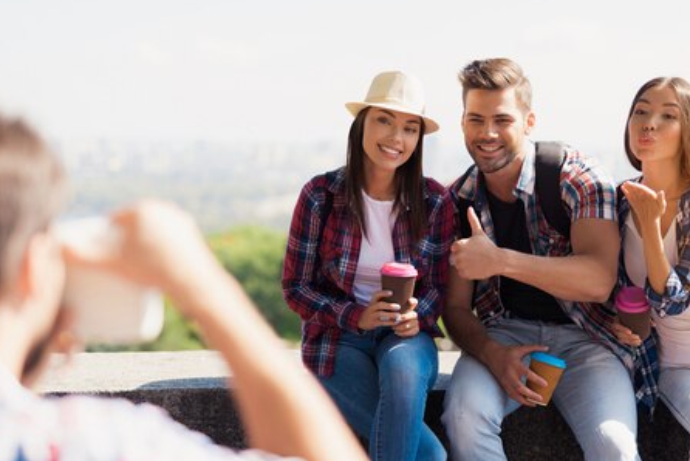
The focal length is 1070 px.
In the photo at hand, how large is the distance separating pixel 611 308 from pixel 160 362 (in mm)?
1988

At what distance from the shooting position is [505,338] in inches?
156

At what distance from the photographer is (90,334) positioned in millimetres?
1210

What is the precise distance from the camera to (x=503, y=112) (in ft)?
13.0

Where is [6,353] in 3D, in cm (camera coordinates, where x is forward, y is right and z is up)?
(112, -35, -13)

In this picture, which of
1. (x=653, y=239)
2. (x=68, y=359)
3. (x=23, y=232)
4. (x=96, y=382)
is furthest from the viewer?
(x=96, y=382)

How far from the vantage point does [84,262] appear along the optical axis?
3.72ft

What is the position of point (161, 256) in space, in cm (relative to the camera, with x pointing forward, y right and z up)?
(112, -19, -3)

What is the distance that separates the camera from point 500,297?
4.06 meters

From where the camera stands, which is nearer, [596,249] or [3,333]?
[3,333]

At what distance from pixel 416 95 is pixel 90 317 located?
293 cm

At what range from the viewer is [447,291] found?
13.1ft

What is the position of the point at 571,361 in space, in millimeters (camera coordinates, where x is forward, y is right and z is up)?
(3833, 820, -473)

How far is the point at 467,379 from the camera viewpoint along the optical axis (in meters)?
3.74

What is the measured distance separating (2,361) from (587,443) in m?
2.81

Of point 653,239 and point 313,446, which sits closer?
point 313,446

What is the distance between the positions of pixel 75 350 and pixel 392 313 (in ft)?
7.86

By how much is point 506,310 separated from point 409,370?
0.66 meters

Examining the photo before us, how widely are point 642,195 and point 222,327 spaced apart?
105 inches

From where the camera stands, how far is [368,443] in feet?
12.8

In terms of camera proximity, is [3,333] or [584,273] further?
[584,273]

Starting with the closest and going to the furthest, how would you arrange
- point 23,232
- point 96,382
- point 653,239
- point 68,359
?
point 23,232 → point 68,359 → point 653,239 → point 96,382

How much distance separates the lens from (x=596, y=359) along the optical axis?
377 centimetres
